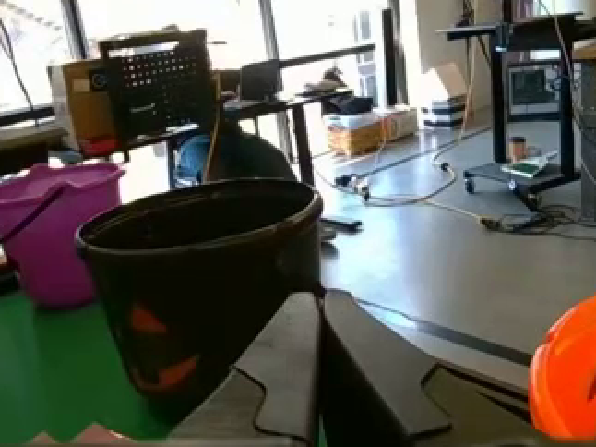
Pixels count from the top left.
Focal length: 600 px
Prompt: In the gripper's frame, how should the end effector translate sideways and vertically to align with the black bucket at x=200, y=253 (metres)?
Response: Left 0.05 metres, down 0.09 metres.

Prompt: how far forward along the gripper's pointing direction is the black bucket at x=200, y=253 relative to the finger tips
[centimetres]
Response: 23 centimetres.

